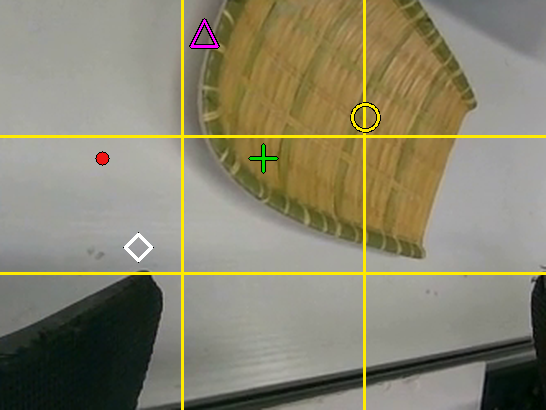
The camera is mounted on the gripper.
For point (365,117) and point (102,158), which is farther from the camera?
I think point (365,117).

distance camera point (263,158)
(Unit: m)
0.361 m.

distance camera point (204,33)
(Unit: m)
0.350 m, roughly.

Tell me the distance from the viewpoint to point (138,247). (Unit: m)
0.340 m or so.

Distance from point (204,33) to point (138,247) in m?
roughly 0.117 m

